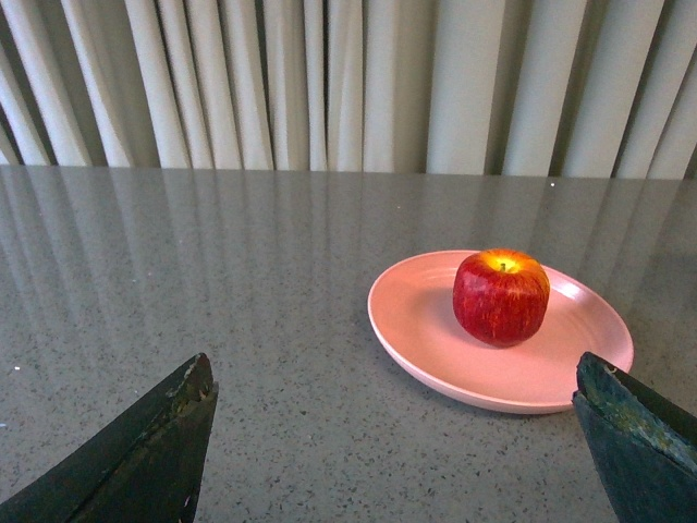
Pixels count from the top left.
<question>Move the jaws to point at the shallow pink plate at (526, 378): how far each way, in metres? Round it. Use a full sentence.</question>
<answer>To point right at the shallow pink plate, I need to shift 0.12 meters right and 0.16 meters down.</answer>
<question>How far does the arm still need to advance before the fingertips are even with the shallow pink plate, in metres? Round it. Use a full sentence.</question>
<answer>The forward offset of the shallow pink plate from the gripper's fingertips along the gripper's pointing direction is 0.15 meters.</answer>
<question>whats the distance to the apple from the gripper fingers
Use metres. Round it. Use a full sentence.</question>
<answer>The apple sits 0.23 meters from the gripper's fingertips.</answer>
